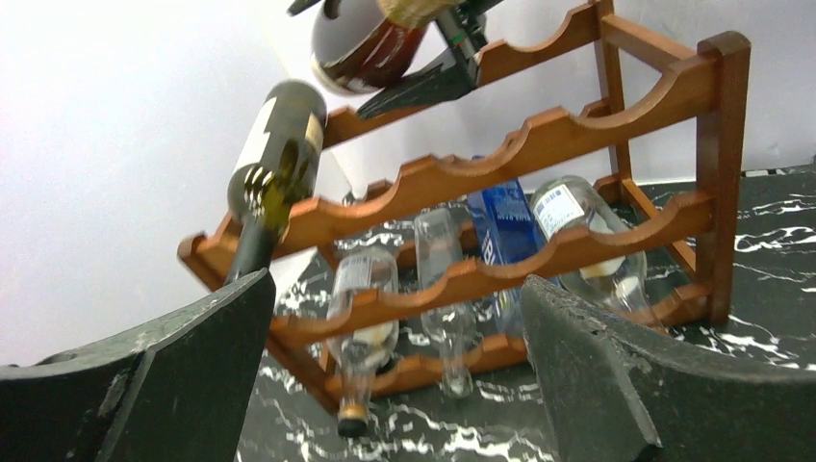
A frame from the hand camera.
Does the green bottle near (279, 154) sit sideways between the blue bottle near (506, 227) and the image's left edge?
Yes.
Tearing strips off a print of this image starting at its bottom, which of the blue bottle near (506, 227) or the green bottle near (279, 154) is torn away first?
The blue bottle.
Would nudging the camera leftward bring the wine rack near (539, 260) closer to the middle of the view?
No.
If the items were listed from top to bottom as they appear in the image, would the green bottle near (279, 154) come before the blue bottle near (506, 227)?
Yes.
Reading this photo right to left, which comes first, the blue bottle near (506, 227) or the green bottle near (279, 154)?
The blue bottle.
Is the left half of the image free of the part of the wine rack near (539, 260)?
Yes.
